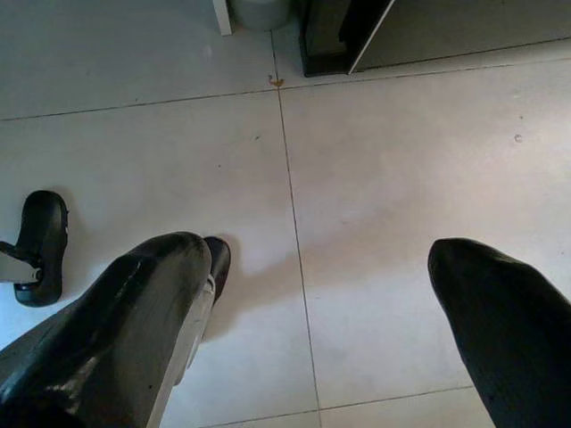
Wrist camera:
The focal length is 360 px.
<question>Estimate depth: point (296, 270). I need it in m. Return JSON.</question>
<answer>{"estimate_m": 0.664}</answer>
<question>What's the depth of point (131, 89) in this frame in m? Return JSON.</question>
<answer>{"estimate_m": 0.644}</answer>
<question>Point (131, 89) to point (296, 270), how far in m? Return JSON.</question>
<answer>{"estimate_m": 0.445}</answer>
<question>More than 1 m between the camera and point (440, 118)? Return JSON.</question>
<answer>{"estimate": false}</answer>
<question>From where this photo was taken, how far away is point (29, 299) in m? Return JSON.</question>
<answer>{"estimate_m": 0.590}</answer>
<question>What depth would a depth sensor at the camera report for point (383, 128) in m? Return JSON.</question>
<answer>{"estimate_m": 0.681}</answer>
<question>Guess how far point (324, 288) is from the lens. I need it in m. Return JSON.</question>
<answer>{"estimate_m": 0.668}</answer>
